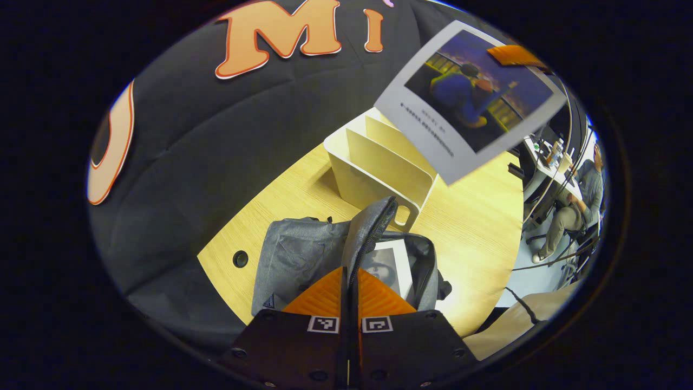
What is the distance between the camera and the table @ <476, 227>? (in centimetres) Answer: 38.7 cm.
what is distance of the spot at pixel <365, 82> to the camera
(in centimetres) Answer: 54.6 cm.
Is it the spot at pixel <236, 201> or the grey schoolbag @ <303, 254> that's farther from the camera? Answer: The spot at pixel <236, 201>.
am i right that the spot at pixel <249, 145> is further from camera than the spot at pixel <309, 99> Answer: No.
